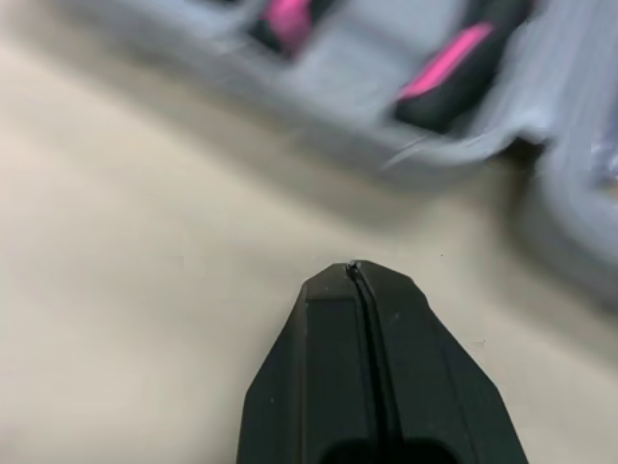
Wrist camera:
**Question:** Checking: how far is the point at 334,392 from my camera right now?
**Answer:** 6.0 centimetres.

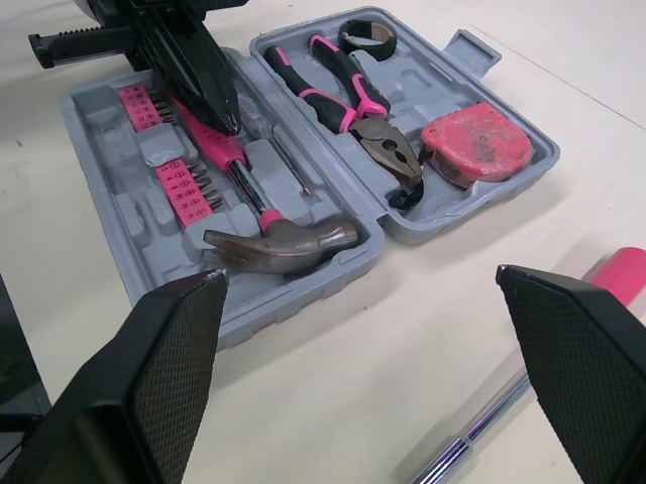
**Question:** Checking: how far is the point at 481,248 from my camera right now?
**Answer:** 21.3 centimetres.

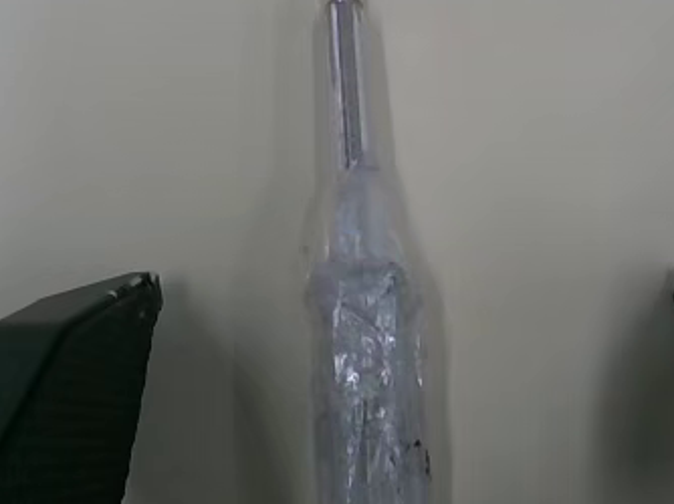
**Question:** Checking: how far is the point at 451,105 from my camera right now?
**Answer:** 10.5 centimetres.

